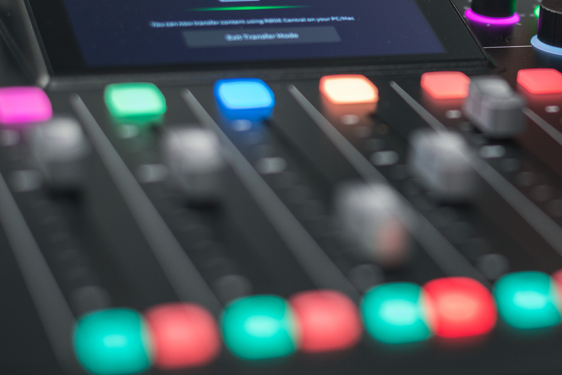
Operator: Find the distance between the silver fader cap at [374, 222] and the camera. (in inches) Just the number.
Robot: 15.8
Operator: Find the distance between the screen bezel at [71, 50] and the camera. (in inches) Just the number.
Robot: 19.1
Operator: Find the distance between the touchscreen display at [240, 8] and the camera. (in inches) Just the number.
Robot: 20.5
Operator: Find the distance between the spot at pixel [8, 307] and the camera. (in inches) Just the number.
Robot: 15.0
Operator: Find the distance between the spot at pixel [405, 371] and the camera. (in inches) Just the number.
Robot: 15.1
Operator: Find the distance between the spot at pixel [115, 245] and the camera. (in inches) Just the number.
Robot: 15.8
